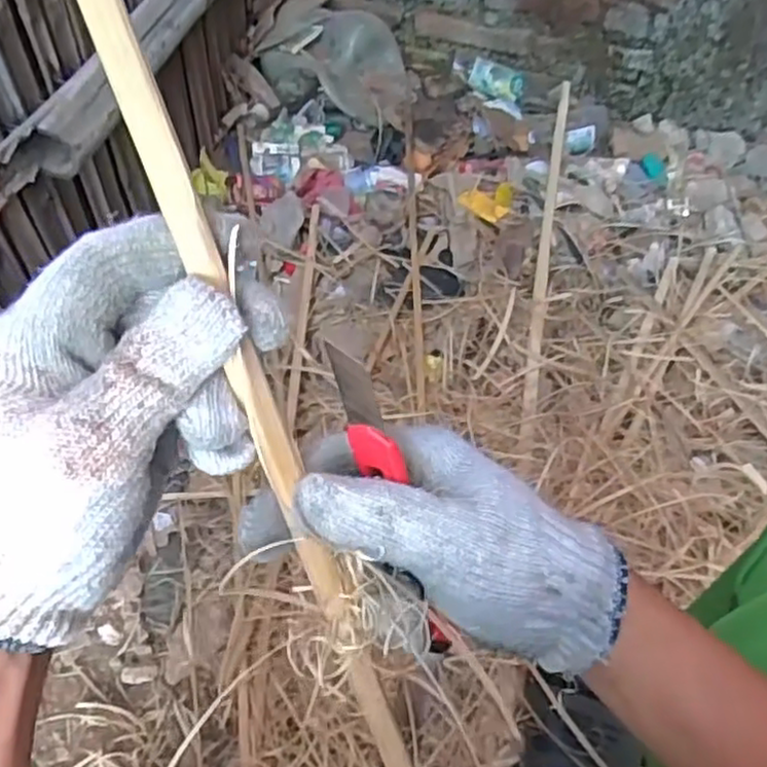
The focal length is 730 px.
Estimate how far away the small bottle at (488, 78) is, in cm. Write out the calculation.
Endpoints: (452, 65), (523, 92)
Physical span: about 13.8 cm
Apparent span = sqrt((523 - 452)^2 + (92 - 65)^2) = 76 px
Distance = focal length * physical span / apparent span = 730 * 13.8 / 76 = 132.6 cm
